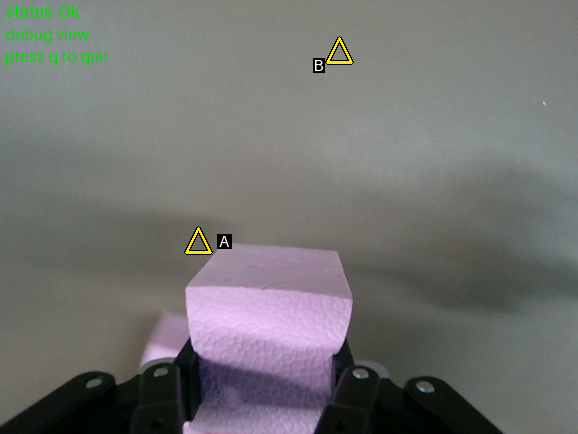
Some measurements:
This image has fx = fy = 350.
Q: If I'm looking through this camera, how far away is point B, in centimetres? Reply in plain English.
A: 29.8 centimetres from the camera.
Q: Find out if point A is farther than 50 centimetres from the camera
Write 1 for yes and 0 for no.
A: 0
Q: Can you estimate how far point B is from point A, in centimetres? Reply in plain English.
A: They're about 20.5 centimetres apart.
